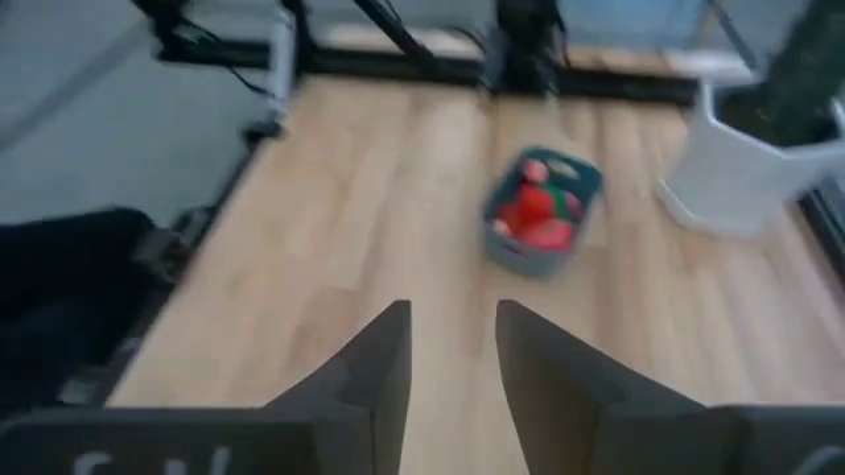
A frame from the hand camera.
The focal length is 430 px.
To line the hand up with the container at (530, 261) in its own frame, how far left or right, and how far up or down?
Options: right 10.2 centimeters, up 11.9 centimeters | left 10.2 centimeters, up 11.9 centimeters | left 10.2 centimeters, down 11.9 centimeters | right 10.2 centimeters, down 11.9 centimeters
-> right 10.2 centimeters, down 11.9 centimeters
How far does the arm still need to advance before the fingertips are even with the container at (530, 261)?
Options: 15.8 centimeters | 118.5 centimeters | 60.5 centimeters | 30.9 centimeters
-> 30.9 centimeters
